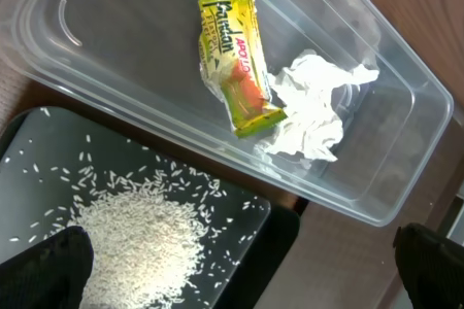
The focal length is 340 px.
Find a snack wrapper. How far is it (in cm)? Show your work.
Pixel: (230, 39)
Opposite edges: (201, 64), (261, 49)
Size in the image = √((261 − 201)² + (64 − 49)²) = 62 px
Actual size ≈ 5.0 cm
Depth = focal length × actual size ÷ size in the image = 340 × 5.0 ÷ 62 = 27.4 cm
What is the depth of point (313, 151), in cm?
33.0
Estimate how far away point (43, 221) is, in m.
0.25
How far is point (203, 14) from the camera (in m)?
0.26
